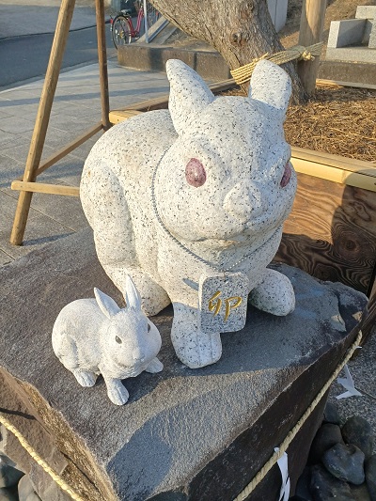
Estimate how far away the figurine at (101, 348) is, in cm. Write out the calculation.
Opposite edges: (73, 300), (126, 402)
Real size ≈ 16.6 cm
Size in the image = √((126 − 73)² + (402 − 300)²) = 115 px
Focal length ≈ 390 px
Depth = focal length × real size ÷ size in the image = 390 × 16.6 ÷ 115 = 56.3 cm
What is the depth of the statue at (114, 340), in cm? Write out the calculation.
Opposite edges: (72, 301), (126, 403)
Real size ≈ 16.7 cm
Size in the image = √((126 − 72)² + (403 − 301)²) = 115 px
Depth = focal length × real size ÷ size in the image = 390 × 16.7 ÷ 115 = 56.6 cm
